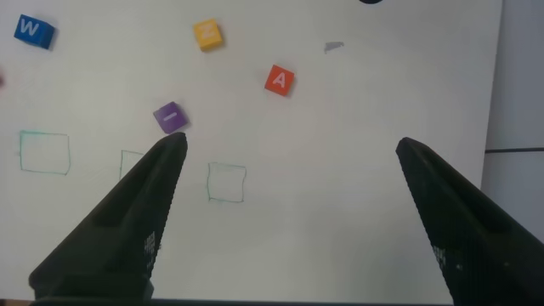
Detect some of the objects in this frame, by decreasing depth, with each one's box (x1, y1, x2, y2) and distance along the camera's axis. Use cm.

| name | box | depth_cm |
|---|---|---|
| red letter block | [265, 65, 294, 96] | 35.4 |
| yellow letter block | [194, 19, 223, 51] | 34.5 |
| purple letter block | [154, 102, 188, 134] | 34.1 |
| blue letter block | [14, 14, 54, 49] | 32.6 |

